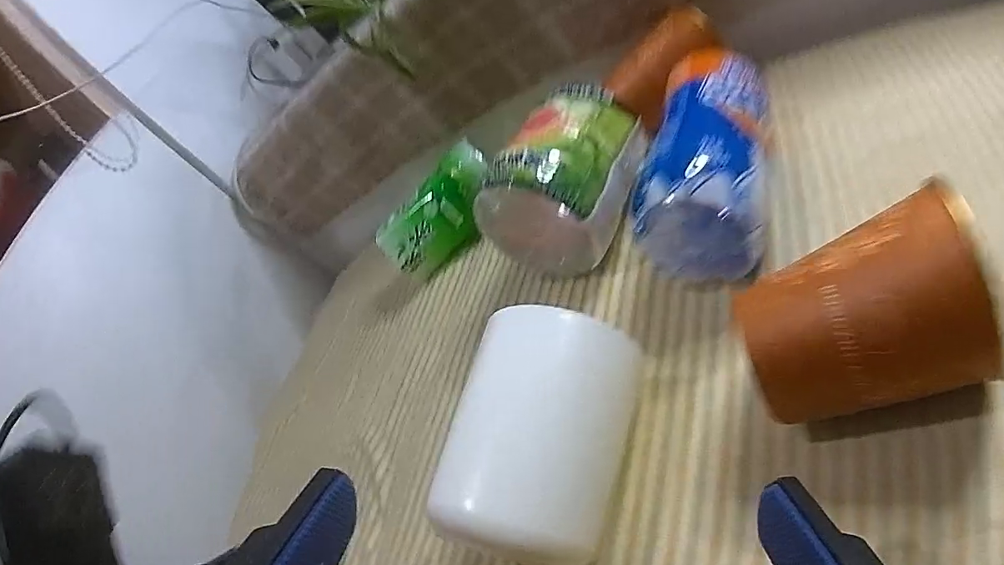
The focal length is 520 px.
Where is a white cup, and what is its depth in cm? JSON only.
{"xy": [535, 446], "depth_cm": 18.4}
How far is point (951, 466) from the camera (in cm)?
13.6
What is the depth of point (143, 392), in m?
0.43
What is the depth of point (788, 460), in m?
0.18
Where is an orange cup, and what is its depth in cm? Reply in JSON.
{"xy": [887, 314], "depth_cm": 13.0}
